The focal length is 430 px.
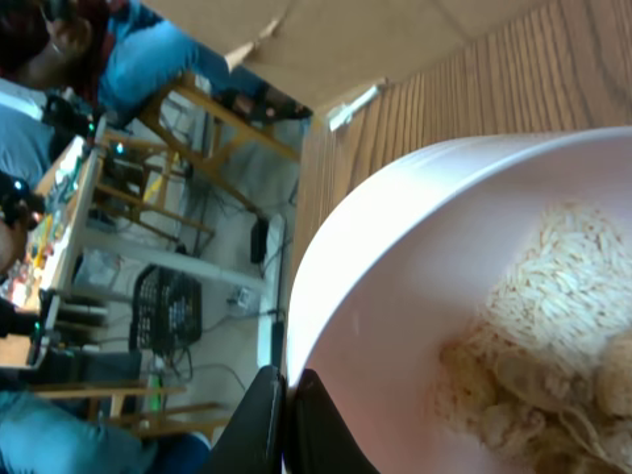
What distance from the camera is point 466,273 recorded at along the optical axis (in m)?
0.134

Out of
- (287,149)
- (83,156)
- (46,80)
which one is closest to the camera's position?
(46,80)

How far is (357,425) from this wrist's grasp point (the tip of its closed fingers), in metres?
0.044

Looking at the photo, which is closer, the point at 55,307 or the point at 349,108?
the point at 349,108

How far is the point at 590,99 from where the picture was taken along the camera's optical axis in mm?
253

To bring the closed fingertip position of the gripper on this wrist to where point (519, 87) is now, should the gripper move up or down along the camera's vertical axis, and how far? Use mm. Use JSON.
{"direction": "up", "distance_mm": 132}

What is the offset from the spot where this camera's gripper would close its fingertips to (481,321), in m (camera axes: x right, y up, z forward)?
(0.060, 0.007, 0.045)

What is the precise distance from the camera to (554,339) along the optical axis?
0.130 meters

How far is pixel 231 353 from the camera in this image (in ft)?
5.426

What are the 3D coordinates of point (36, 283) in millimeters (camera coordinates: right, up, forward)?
(-812, -136, 1184)

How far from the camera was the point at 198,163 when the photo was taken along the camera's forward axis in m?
1.831

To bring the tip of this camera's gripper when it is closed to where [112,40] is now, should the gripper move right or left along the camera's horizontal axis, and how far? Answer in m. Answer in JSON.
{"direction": "left", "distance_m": 0.581}

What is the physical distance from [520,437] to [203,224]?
213.6 cm

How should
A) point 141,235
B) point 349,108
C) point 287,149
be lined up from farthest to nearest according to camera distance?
point 141,235
point 287,149
point 349,108

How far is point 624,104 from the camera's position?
240mm

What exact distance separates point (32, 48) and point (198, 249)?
1.194 m

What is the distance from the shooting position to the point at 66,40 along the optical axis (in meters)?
0.986

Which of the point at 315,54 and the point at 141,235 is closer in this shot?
the point at 315,54

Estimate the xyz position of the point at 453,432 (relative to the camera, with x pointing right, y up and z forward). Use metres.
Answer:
(0.044, -0.063, 0.141)

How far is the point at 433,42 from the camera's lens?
330mm

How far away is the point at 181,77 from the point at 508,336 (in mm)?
1459

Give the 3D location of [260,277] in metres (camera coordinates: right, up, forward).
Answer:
(-0.222, -0.158, 1.673)

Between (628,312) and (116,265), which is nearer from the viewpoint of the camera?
(628,312)

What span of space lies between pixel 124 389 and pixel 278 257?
97.9cm

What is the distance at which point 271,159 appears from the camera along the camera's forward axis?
185.5 centimetres

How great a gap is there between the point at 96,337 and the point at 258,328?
1364mm

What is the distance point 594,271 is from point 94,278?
2848 millimetres
